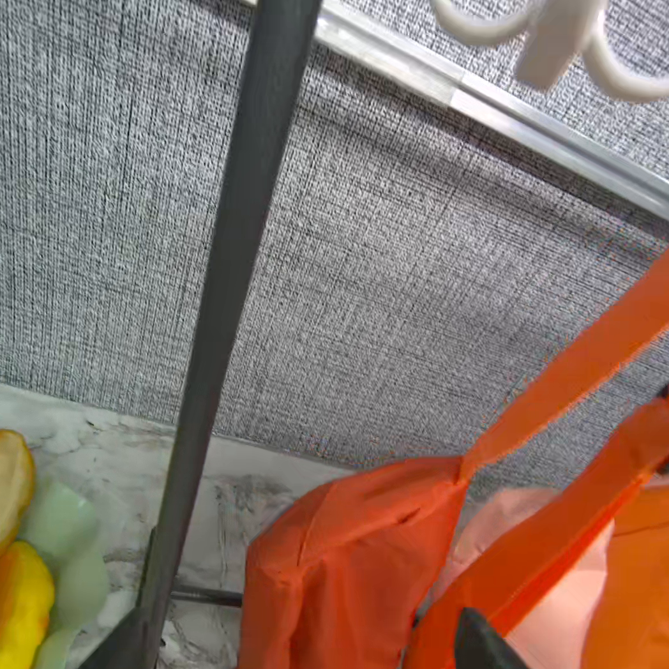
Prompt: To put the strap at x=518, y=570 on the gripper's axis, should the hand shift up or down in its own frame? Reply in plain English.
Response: To aim directly at the strap at x=518, y=570, the end effector must shift, in its own frame, down.

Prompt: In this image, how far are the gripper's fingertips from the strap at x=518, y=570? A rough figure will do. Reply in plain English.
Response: The gap between the jaw tips and the strap at x=518, y=570 is about 8 inches.

